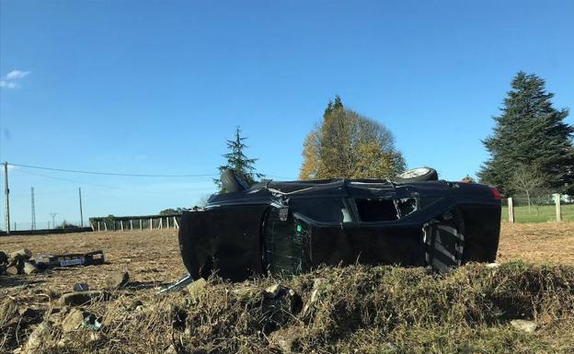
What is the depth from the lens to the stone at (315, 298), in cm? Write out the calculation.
Opposite edges: (320, 277), (306, 314)
Physical size parallel to the image plane ≈ 36.6 cm
Apparent size = √((320 − 306)² + (314 − 277)²) = 40 px
Focal length ≈ 520 px
Distance = focal length × physical size / apparent size = 520 × 36.6 / 40 = 475.8 cm
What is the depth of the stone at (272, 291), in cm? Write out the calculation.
Opposite edges: (264, 289), (282, 289)
Physical size parallel to the image plane ≈ 16.5 cm
Apparent size = 282 − 264 = 18 px
Distance = focal length × physical size / apparent size = 520 × 16.5 / 18 = 476.7 cm
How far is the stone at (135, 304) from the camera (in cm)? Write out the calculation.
Opposite edges: (126, 304), (142, 304)
Physical size parallel to the image plane ≈ 14.8 cm
Apparent size = 142 − 126 = 16 px
Distance = focal length × physical size / apparent size = 520 × 14.8 / 16 = 481.0 cm
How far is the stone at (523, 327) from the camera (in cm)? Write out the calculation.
Opposite edges: (509, 323), (536, 328)
Physical size parallel to the image plane ≈ 26.1 cm
Apparent size = √((536 − 509)² + (328 − 323)²) = 27 px
Distance = focal length × physical size / apparent size = 520 × 26.1 / 27 = 502.7 cm
